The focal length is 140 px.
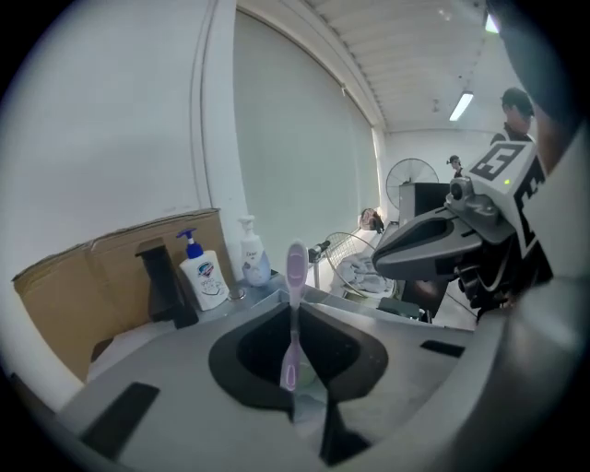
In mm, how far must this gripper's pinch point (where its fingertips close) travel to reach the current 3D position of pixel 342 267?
788

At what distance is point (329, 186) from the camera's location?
3.916 ft

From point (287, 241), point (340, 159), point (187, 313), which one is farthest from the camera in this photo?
point (340, 159)

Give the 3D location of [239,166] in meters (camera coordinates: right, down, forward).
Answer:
(-0.155, -0.199, 0.358)

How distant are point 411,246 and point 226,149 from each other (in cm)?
44.3

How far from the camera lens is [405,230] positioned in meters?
0.14

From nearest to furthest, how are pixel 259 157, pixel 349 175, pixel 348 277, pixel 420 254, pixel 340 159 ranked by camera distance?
pixel 420 254 → pixel 259 157 → pixel 348 277 → pixel 340 159 → pixel 349 175

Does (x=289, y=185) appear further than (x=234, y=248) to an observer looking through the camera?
Yes

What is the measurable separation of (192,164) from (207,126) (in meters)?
0.12

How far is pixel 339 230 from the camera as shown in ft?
4.72

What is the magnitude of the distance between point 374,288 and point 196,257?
82.6cm

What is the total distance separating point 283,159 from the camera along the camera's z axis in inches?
30.40

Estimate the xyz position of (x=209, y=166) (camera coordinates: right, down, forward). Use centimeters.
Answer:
(-21.5, -18.0, 30.5)

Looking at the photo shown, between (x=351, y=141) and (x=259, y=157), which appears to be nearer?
(x=259, y=157)

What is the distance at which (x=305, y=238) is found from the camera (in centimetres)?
101.6

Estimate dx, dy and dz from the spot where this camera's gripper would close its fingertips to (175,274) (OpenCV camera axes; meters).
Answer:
(-0.215, 0.014, 0.088)

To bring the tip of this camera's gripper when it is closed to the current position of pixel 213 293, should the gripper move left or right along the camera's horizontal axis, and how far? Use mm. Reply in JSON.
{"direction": "left", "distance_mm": 172}

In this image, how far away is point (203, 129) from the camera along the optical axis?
27.4 cm

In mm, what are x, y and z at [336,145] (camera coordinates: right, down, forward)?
(428, -915, 1220)

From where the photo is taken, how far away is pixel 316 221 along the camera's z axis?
1.10m

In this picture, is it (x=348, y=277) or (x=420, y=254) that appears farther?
(x=348, y=277)

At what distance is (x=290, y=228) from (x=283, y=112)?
0.76 metres

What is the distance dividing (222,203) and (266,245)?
44.6 centimetres

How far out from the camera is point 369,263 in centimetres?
87.7

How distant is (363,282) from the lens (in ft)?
2.39

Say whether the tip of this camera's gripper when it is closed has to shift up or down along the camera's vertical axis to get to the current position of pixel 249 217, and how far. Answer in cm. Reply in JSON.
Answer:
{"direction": "up", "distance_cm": 9.5}

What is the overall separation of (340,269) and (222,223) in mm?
711
